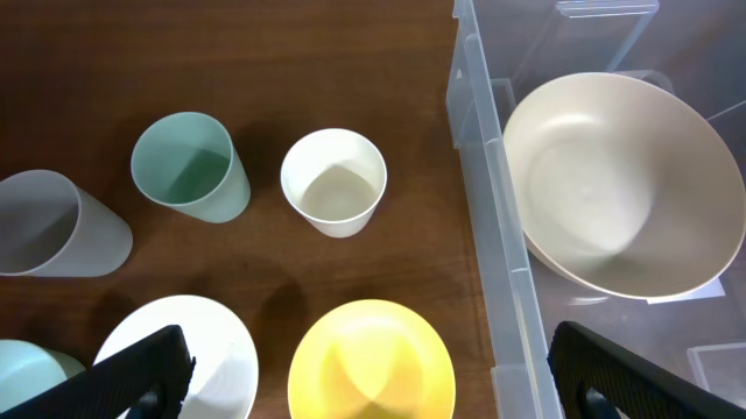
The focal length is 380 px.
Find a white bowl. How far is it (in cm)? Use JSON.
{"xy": [627, 182], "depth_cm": 36.9}
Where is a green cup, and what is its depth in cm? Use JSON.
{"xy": [188, 168], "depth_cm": 34.0}
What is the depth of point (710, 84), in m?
0.357
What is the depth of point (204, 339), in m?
0.308
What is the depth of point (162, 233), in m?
0.348
